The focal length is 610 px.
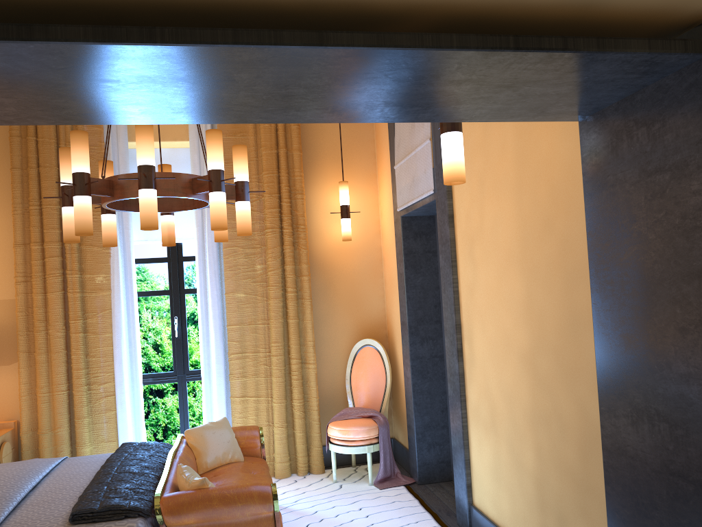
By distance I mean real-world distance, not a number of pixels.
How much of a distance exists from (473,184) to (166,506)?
2.40 meters

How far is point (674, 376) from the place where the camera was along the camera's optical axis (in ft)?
5.55

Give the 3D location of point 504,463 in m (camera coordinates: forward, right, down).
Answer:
(3.34, 0.84, 1.03)

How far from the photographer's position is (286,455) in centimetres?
525

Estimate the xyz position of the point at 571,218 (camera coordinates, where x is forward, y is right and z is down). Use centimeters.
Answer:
(255, 93, -24)

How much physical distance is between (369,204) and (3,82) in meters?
4.42

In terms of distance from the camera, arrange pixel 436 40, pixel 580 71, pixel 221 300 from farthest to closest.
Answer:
pixel 221 300
pixel 580 71
pixel 436 40

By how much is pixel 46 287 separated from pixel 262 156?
2090 mm

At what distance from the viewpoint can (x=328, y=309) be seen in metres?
5.59

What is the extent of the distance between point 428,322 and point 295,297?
1204mm

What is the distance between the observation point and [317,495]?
4.75 m

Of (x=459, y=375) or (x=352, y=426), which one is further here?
(x=352, y=426)

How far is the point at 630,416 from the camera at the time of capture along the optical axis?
1.89 m

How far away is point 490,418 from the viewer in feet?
11.4

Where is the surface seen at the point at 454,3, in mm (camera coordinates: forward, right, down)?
(1345, 230, -603)

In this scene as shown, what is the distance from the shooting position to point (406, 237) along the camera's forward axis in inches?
194

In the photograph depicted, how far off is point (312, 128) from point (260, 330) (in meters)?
1.91

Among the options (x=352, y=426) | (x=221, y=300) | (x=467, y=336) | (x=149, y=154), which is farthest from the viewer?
(x=221, y=300)

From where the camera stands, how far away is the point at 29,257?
16.4 ft

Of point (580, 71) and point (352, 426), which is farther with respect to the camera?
point (352, 426)

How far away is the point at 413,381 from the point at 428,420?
33 centimetres

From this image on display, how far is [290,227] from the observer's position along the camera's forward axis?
5339 millimetres
